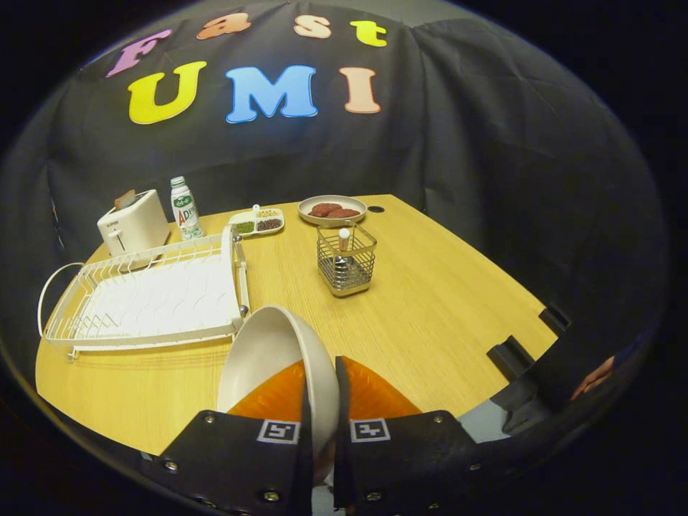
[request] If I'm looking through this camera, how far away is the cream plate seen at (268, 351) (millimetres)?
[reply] approx. 197 mm
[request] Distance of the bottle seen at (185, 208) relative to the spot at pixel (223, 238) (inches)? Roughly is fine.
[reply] approx. 12 in
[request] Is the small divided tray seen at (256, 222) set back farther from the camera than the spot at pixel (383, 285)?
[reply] yes
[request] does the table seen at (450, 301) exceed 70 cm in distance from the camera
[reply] no
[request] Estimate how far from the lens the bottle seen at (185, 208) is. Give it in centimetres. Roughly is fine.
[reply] approx. 46 cm
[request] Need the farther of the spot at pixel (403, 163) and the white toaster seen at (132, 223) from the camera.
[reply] the spot at pixel (403, 163)
